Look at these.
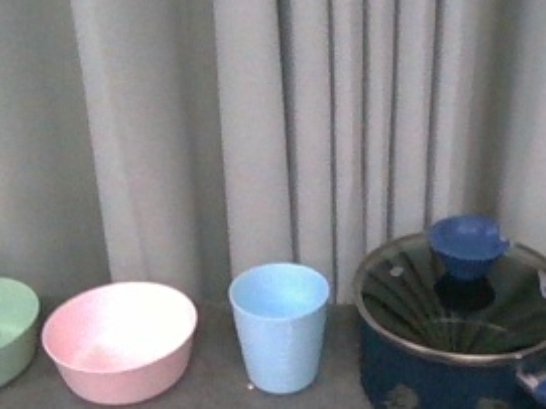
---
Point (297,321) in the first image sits 59.0 cm from the camera.
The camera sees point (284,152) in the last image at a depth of 67.1 cm.
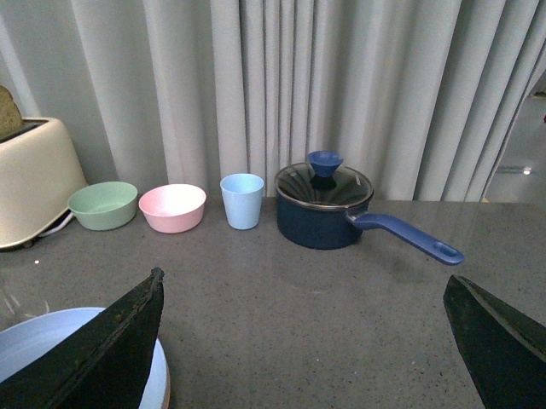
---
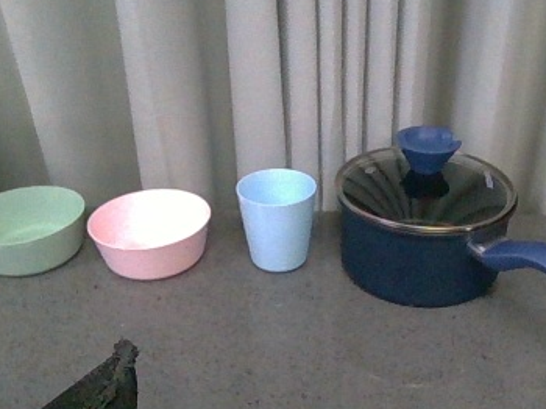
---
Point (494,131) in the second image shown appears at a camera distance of 62.4 cm.
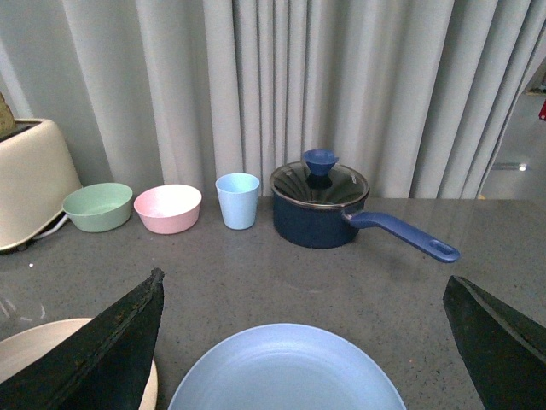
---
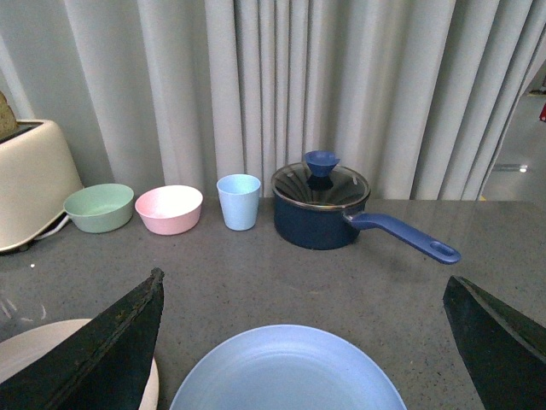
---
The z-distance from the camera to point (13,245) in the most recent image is 54.0 cm.
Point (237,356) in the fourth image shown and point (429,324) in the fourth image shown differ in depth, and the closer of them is point (237,356) in the fourth image shown.
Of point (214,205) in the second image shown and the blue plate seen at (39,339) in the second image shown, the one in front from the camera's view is the blue plate seen at (39,339) in the second image shown.
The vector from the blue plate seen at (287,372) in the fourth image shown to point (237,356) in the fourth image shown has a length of 5.7 cm.
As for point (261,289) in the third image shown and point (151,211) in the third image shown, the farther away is point (151,211) in the third image shown.
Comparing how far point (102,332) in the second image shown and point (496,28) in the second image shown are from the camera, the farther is point (496,28) in the second image shown.
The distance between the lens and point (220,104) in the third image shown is 69.6 cm.
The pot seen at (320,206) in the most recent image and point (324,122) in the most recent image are 21.6 cm apart.
